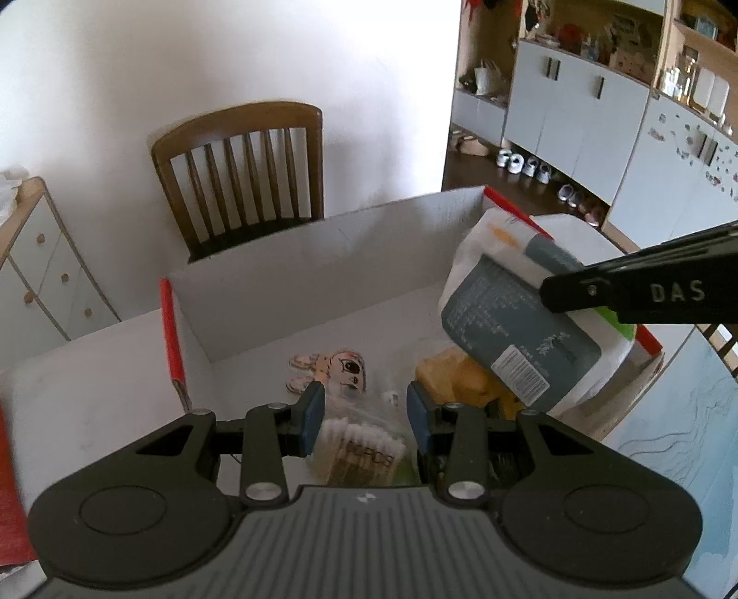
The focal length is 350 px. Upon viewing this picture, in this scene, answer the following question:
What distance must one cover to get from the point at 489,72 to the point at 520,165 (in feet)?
2.707

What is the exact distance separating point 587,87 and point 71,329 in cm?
252.2

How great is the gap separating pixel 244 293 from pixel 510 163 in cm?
243.0

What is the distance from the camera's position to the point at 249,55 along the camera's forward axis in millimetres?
659

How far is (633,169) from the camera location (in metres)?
1.346

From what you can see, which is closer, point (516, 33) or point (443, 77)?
point (443, 77)

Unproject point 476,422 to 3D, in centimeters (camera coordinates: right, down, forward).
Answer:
(3.2, 3.3, 9.0)

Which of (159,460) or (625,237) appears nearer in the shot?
(159,460)

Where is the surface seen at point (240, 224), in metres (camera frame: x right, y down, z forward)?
(-0.368, -0.243, 0.969)

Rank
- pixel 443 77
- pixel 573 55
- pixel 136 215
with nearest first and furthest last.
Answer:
pixel 136 215, pixel 443 77, pixel 573 55

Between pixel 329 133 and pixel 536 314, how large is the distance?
3.084 feet

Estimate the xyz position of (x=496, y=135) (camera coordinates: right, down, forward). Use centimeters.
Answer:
(100.8, -127.9, 223.9)

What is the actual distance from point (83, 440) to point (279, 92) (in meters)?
0.883

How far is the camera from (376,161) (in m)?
1.071

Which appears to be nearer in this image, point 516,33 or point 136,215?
point 136,215

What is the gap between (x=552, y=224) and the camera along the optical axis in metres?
0.437

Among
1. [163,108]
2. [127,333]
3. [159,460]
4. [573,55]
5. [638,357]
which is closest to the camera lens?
[159,460]

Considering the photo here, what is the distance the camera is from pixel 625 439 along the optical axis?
0.226 metres

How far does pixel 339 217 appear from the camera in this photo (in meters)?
0.241

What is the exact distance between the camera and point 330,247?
0.255 meters

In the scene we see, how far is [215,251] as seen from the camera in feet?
2.977

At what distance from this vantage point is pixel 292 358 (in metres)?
0.287

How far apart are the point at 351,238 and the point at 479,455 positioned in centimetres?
20.8
